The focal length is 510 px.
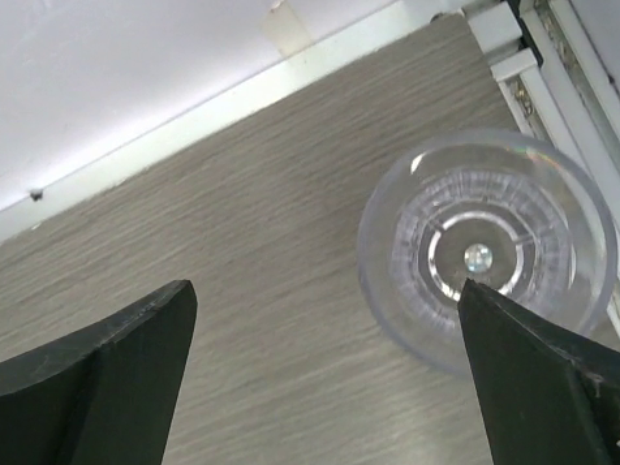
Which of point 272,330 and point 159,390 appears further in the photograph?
point 272,330

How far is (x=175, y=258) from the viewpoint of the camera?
0.30 m

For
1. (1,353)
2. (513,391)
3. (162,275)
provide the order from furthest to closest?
1. (1,353)
2. (162,275)
3. (513,391)

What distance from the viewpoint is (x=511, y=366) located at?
0.11 meters

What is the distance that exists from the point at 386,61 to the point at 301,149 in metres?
0.07

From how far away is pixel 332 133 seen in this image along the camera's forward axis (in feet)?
0.91

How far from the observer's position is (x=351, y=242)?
26.9 centimetres

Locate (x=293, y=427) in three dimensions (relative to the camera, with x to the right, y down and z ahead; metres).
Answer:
(-0.008, 0.104, 0.272)

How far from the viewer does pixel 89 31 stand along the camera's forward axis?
224mm

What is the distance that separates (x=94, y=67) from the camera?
9.70 inches

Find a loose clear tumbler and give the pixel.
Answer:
(485, 249)

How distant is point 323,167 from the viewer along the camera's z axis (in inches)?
10.87

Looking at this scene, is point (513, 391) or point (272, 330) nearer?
point (513, 391)

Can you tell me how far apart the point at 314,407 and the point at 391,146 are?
143 millimetres

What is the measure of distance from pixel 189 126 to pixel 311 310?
13.5 centimetres

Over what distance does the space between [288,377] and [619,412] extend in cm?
22.1

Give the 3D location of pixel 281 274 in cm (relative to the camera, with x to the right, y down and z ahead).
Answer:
(-1.5, 2.3, 27.9)

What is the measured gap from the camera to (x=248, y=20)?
0.26m
